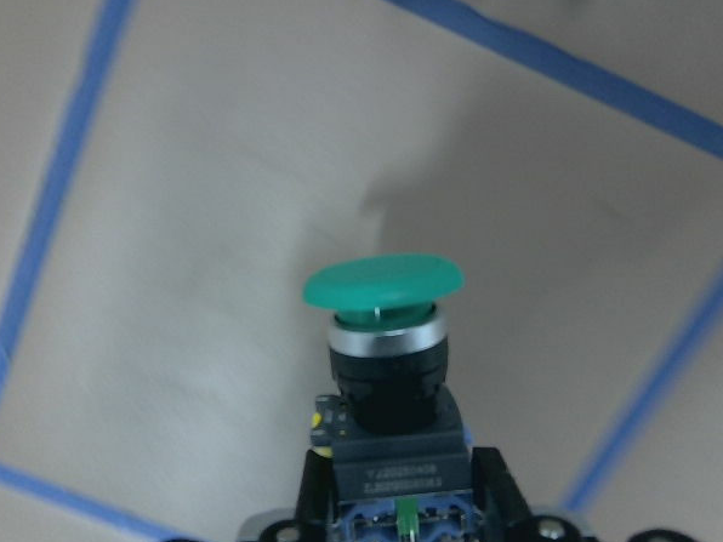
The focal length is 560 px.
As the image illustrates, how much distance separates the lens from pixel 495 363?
21.9 cm

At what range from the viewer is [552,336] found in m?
0.216

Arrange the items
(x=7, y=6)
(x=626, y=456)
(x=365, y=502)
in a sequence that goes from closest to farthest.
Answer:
(x=365, y=502), (x=7, y=6), (x=626, y=456)

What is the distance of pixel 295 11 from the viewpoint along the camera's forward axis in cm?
18.8

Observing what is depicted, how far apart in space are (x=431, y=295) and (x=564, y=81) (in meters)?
0.102

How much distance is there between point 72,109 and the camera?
0.646 feet

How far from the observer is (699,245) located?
8.10 inches

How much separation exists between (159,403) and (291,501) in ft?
0.226

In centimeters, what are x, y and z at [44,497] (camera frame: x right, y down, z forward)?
(-13.6, 9.7, 23.8)

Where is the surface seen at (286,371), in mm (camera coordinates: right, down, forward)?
(-29, 40, 221)

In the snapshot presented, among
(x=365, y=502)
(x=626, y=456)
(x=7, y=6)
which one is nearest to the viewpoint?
(x=365, y=502)

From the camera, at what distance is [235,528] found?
0.240 meters

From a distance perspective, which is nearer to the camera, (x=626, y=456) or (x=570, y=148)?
(x=570, y=148)

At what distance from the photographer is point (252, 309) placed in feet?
0.704

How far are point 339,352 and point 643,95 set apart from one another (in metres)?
0.139

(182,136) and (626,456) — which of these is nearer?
(182,136)

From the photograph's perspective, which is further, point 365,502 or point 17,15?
point 17,15

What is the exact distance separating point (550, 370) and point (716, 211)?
82mm

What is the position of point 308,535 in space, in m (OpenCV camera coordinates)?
(-0.010, 0.052, 0.110)

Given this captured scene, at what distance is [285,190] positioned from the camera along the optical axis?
0.666ft

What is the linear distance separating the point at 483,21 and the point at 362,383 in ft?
0.417

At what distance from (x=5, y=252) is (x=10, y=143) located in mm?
41

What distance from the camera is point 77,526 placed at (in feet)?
0.792
